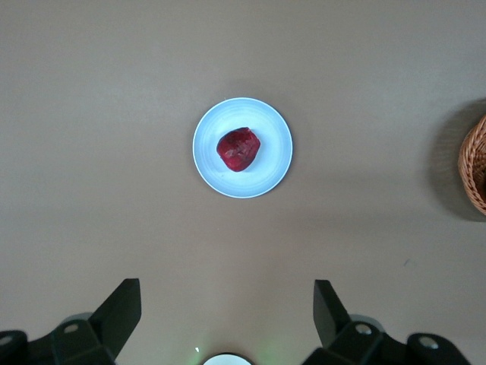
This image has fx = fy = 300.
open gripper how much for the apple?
roughly 7.6 cm
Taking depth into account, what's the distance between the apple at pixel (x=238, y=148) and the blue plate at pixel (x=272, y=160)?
roughly 9.4 cm
